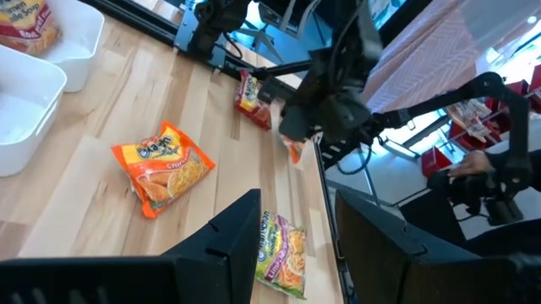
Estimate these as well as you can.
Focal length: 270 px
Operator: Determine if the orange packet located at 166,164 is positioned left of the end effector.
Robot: Yes.
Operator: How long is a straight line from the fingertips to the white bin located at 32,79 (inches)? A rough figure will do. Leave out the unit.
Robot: 17
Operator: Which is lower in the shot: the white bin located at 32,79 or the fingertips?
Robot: The fingertips.
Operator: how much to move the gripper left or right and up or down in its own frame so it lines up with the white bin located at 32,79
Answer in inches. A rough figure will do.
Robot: left: 13, then up: 1
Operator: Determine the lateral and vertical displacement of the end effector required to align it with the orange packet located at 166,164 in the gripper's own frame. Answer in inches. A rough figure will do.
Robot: left: 7, then down: 4
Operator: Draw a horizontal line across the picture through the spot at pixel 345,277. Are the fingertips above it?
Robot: Yes.
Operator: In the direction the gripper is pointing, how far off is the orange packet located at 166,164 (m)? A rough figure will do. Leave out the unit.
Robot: 0.29
